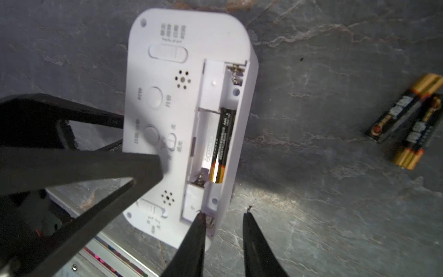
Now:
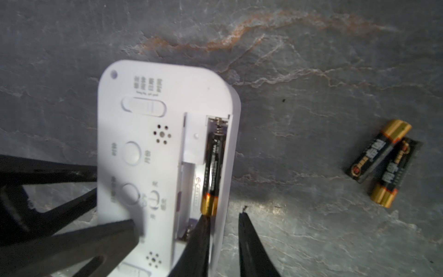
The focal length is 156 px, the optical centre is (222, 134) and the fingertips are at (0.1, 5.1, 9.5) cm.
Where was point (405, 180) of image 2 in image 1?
[433, 141]
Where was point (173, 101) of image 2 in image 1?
[194, 47]
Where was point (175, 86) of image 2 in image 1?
[197, 33]
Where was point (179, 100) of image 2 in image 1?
[200, 46]
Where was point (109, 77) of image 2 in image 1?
[139, 25]
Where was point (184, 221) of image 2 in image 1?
[196, 168]
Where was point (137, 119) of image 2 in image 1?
[161, 65]
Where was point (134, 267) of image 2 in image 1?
[150, 203]
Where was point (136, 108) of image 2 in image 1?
[161, 54]
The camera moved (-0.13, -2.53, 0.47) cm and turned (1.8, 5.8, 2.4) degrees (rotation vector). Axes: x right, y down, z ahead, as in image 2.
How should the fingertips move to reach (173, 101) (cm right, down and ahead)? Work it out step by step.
In image 1: (194, 47)
Lens distortion: small
With the camera's turn undone = (194, 47) rotated by (-1.8, -5.8, -2.4) degrees = (174, 53)
Parallax in y = 53 − 101 = -48 px
Pixels from centre = 53 − 134 = -81 px
Depth = (focal length × move down − pixels from centre × move ahead) ÷ parallax = (156 × (-2.53) − (-81) × 0.47) ÷ (-48) = (-394.68 − (-38.07)) ÷ (-48) = -356.61 ÷ (-48) = 7.4 cm
Right of the camera = (x − centre x) × depth ÷ focal length = (173 − 222) × 7.4 ÷ 156 = -2.3 cm
Down from the camera = (y − centre y) × depth ÷ focal length = (101 − 134) × 7.4 ÷ 156 = -1.6 cm
From the fingertips = (right, down, depth) − fingertips = (-2.3, -1.6, 7.4) − (0.1, 5.1, 9.5) = (-2.4, -6.7, -2.1) cm
Would closing now pinch that exact spot? no
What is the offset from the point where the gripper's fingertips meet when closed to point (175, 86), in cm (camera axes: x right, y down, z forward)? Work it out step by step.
In image 1: (197, 33)
Lens distortion: small
With the camera's turn undone = (197, 33) rotated by (-1.8, -5.8, -2.4) degrees = (177, 39)
Parallax in y = 39 − 86 = -47 px
Pixels from centre = 39 − 134 = -95 px
Depth = (focal length × move down − pixels from centre × move ahead) ÷ parallax = (156 × (-2.53) − (-95) × 0.47) ÷ (-47) = (-394.68 − (-44.65)) ÷ (-47) = -350.03 ÷ (-47) = 7.4 cm
Right of the camera ≈ -2.3 cm
Down from the camera ≈ -2.1 cm
From the fingertips = (right, down, depth) − fingertips = (-2.3, -2.1, 7.4) − (0.1, 5.1, 9.5) = (-2.4, -7.2, -2.1) cm
Would closing now pinch that exact spot? no
